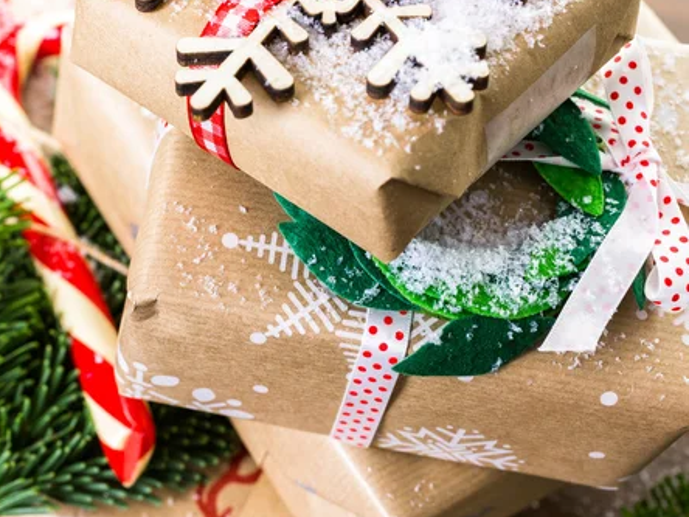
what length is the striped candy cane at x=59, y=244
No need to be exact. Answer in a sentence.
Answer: Taking its longest dimension, the striped candy cane at x=59, y=244 measures about 5 in.
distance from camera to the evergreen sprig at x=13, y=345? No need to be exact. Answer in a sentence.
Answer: By my estimate, the evergreen sprig at x=13, y=345 is 17 in from the camera.
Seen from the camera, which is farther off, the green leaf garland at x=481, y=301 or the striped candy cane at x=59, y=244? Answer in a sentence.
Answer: In terms of distance to the camera, between the green leaf garland at x=481, y=301 and the striped candy cane at x=59, y=244 the larger belongs to the striped candy cane.
